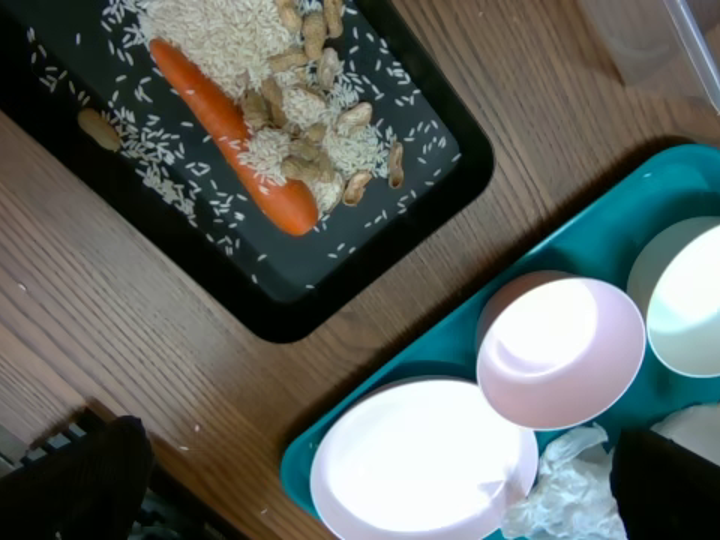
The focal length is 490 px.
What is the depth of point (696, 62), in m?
0.224
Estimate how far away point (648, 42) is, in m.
0.309
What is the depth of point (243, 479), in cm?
40.3
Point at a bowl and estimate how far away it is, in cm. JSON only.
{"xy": [719, 279], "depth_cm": 37.0}
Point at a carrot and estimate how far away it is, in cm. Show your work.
Position in the image: (288, 207)
Edges: (150, 44), (310, 229)
Size in pixels = √((310 - 150)² + (229 - 44)²) = 245 px
Actual size ≈ 13.5 cm
Distance from the camera = focal length · actual size / size in pixels = 490 · 13.5 / 245 = 27.0 cm
